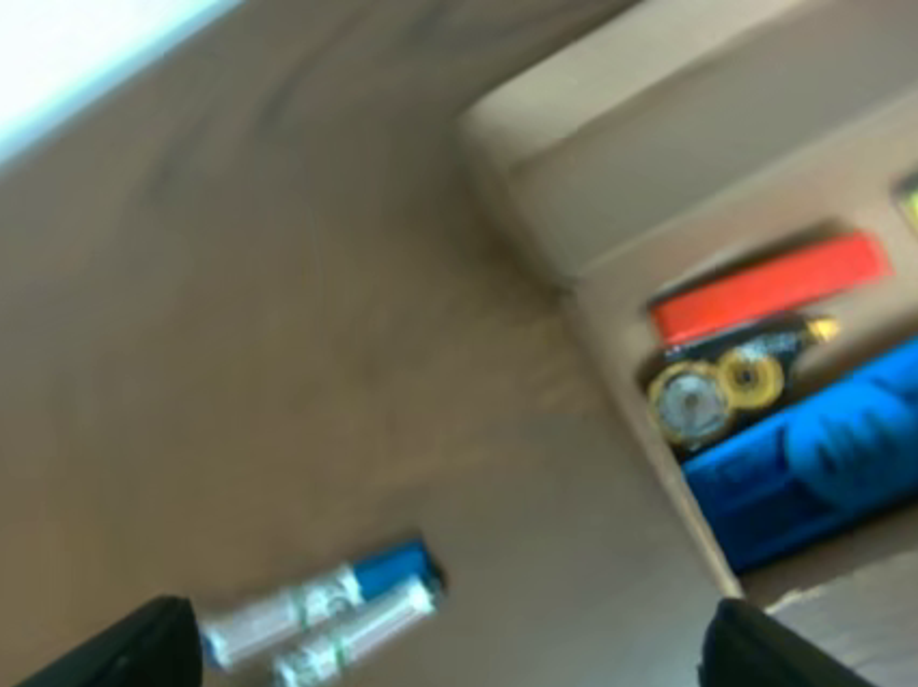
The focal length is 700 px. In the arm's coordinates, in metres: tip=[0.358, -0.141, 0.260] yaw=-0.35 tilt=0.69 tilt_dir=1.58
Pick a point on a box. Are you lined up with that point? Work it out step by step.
Box: at (763, 149)
Where the gripper would land if lowered straight down: (588, 552)
Gap right in the image ≈ 0.078 m
Gap up in the image ≈ 0.157 m
Image right, in the arm's axes = (cos(yaw), sin(yaw)) = (cos(-0.35), sin(-0.35)) = (0.939, -0.343)
Image up, in the arm's axes = (-sin(yaw), cos(yaw)) = (0.343, 0.939)
Move = gap right × image right + gap up × image up = 0.078 × (0.939, -0.343) + 0.157 × (0.343, 0.939) = (0.127, 0.121) m
New position = tip + move = (0.358, -0.141) + (0.127, 0.121) = (0.485, -0.020) m
Distance to move = √(0.127² + 0.121²) = 0.175 m
Lined up (within 0.02 m)? 0.175 ≥ 0.02, so no
